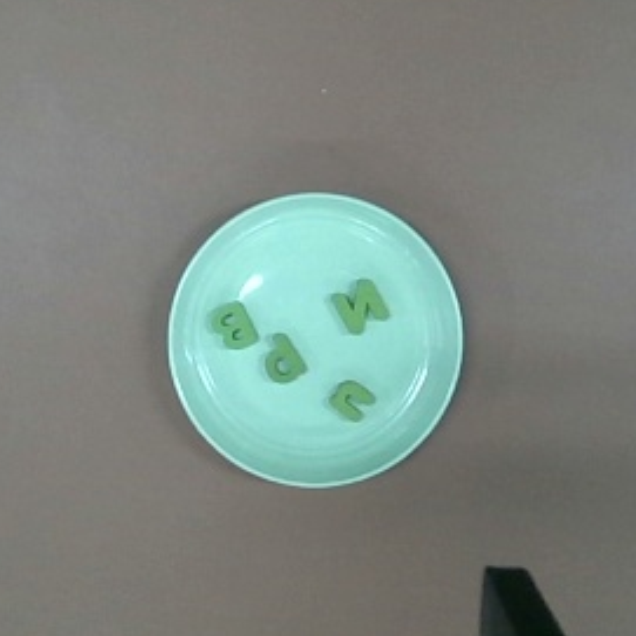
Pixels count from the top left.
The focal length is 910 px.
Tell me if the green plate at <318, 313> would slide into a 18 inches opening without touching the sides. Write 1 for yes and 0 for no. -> 1
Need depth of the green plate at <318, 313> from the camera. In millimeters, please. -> 640 millimeters
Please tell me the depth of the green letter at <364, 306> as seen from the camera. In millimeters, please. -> 637 millimeters
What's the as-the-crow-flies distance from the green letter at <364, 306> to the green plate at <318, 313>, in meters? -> 0.033 meters
